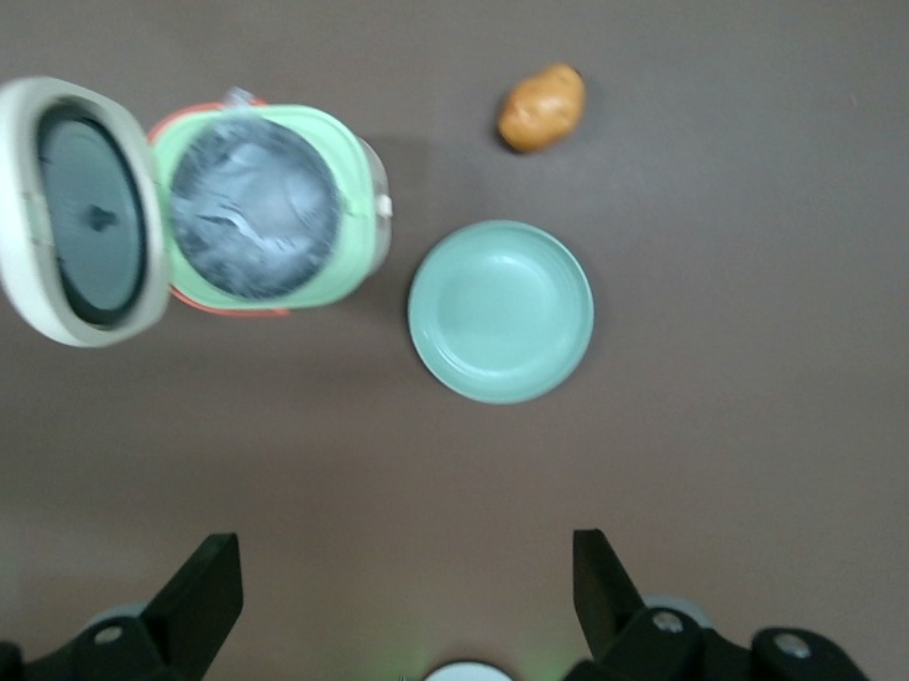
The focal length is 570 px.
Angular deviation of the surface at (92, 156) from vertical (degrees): 4
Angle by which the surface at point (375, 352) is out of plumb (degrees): 90
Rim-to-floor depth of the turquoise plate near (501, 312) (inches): 0.7
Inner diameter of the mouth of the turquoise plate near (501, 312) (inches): 7.4
